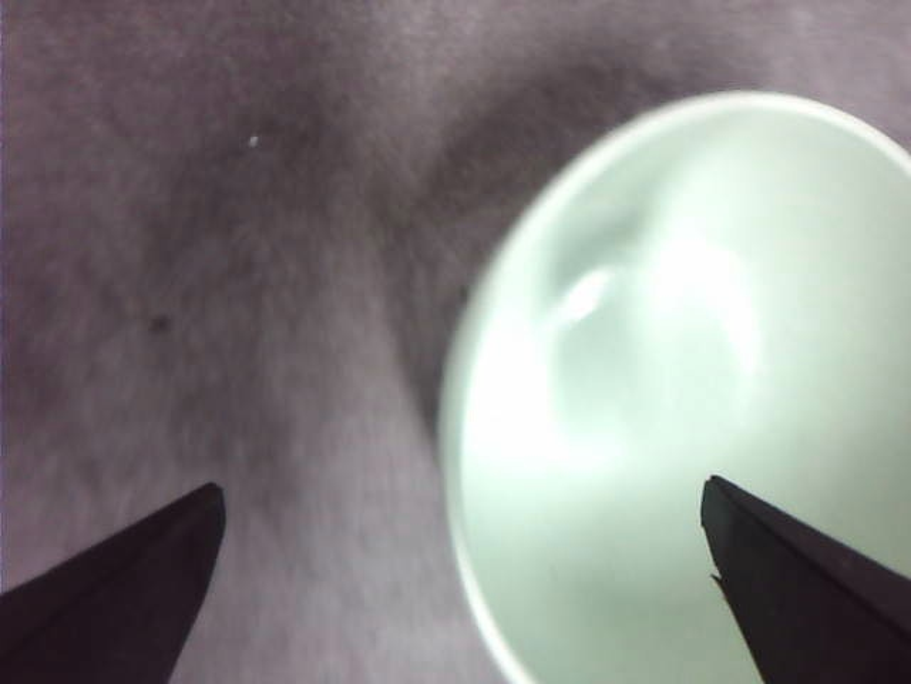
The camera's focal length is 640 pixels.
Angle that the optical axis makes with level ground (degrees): 74
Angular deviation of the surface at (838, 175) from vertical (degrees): 17
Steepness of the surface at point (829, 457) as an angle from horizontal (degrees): 64
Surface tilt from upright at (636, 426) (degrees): 89
